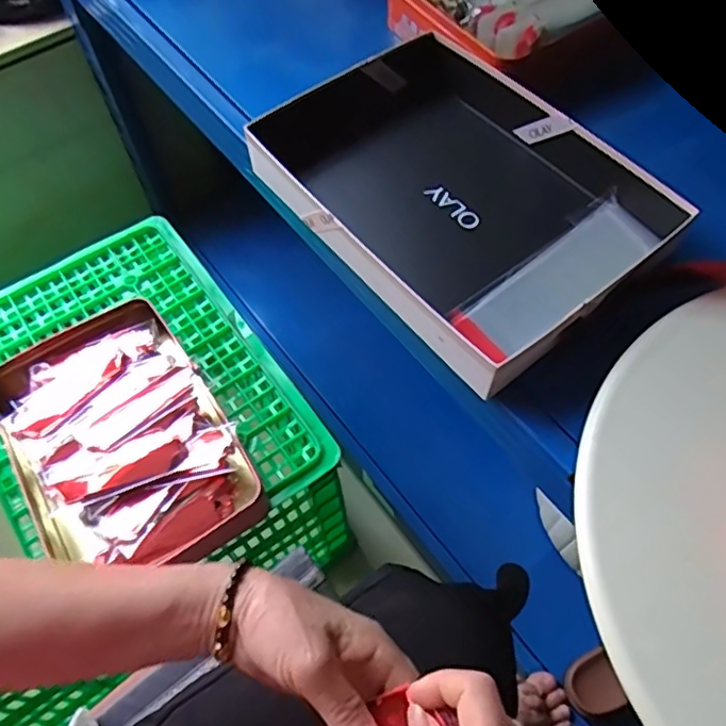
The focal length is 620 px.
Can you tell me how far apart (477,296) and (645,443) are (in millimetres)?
162

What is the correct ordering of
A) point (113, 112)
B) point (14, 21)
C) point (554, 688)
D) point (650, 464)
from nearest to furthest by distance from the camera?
1. point (650, 464)
2. point (554, 688)
3. point (14, 21)
4. point (113, 112)

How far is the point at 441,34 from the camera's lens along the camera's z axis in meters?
0.590

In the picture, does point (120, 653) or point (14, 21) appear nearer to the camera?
point (120, 653)

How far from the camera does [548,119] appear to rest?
1.786 ft

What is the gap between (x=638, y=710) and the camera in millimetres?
363

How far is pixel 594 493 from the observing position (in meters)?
0.399

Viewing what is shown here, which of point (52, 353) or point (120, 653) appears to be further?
point (52, 353)

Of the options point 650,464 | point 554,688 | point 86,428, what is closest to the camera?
point 650,464

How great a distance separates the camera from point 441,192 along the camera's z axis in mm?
541

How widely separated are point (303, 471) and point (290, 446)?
1.51 inches

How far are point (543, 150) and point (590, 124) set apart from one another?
0.191ft

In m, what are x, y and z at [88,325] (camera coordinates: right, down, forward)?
(-0.319, -0.044, 0.726)

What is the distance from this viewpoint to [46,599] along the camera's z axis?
0.321m

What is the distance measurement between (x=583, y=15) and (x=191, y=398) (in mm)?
533

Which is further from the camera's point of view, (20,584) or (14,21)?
(14,21)

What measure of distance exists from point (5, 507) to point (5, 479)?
3.0cm

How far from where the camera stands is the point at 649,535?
1.274 feet

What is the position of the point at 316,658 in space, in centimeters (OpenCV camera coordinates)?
(-2.3, 14.8, 31.1)

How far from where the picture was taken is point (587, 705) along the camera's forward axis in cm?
78.4

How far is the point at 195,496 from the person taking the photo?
25.00 inches

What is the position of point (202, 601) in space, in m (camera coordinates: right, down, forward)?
(-0.087, 0.130, 0.339)

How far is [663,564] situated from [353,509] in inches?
24.54
